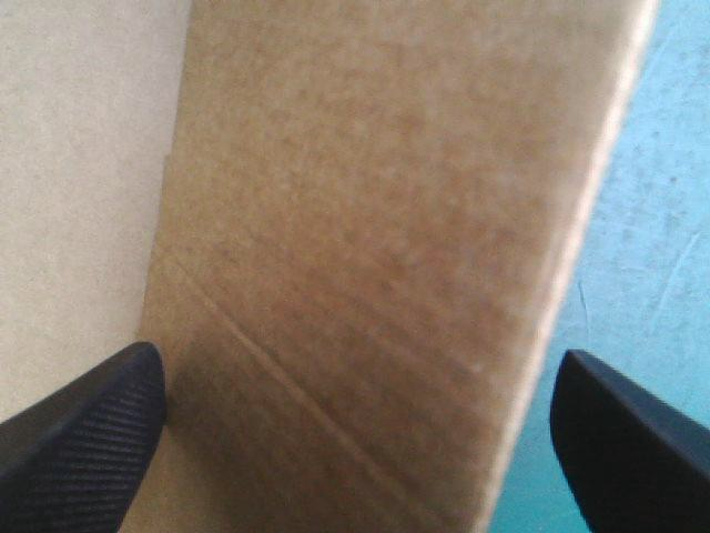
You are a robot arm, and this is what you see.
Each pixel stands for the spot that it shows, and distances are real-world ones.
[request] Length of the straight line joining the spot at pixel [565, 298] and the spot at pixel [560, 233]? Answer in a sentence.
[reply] The estimated distance from the spot at pixel [560, 233] to the spot at pixel [565, 298] is 11.9 centimeters.
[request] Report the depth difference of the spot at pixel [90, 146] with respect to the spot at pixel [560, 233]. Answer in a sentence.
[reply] Measured from the camera, the spot at pixel [90, 146] sits behind the spot at pixel [560, 233] by 10.4 centimeters.
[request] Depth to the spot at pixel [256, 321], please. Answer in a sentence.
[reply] The image puts the spot at pixel [256, 321] at a depth of 10.4 centimeters.
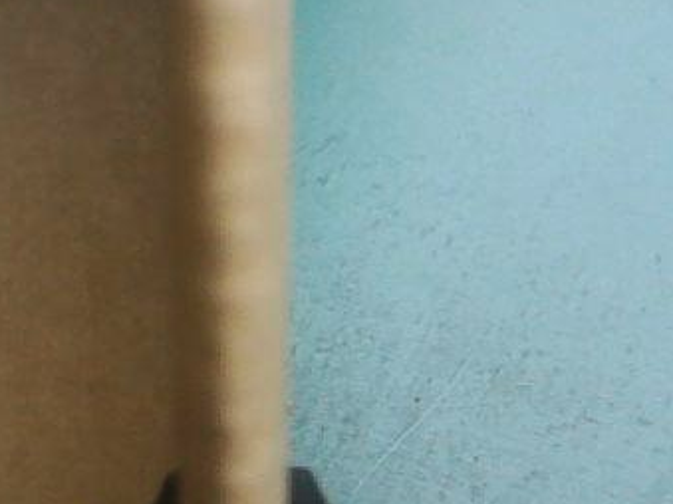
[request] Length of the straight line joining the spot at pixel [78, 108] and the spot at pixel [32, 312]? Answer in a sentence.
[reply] The estimated distance from the spot at pixel [32, 312] to the spot at pixel [78, 108] is 3.8 centimeters.
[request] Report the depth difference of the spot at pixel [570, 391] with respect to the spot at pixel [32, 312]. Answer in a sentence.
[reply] Measured from the camera, the spot at pixel [570, 391] sits behind the spot at pixel [32, 312] by 22.6 centimeters.
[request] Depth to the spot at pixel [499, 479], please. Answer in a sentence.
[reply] The image puts the spot at pixel [499, 479] at a depth of 38.6 centimeters.
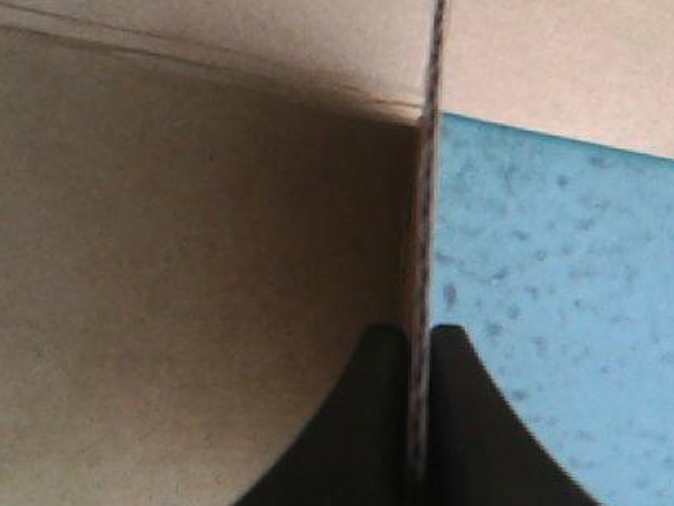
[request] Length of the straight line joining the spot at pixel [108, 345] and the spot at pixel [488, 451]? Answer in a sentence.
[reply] The estimated distance from the spot at pixel [488, 451] to the spot at pixel [108, 345] is 10.8 centimeters.
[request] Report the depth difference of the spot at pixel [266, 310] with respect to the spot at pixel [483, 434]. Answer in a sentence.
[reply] Measured from the camera, the spot at pixel [266, 310] sits behind the spot at pixel [483, 434] by 9.4 centimeters.
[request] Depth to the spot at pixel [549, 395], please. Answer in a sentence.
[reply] The image puts the spot at pixel [549, 395] at a depth of 21.7 centimeters.
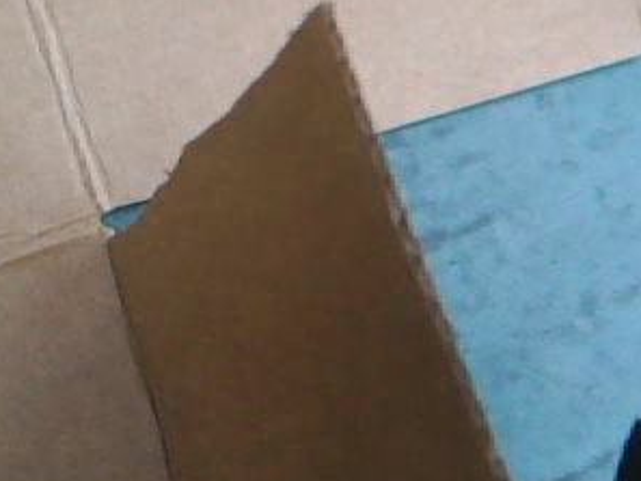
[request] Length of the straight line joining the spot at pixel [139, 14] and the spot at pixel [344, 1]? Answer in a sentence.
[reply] The estimated distance from the spot at pixel [344, 1] to the spot at pixel [139, 14] is 3.7 centimeters.
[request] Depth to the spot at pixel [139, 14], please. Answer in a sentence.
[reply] The image puts the spot at pixel [139, 14] at a depth of 18.6 centimeters.
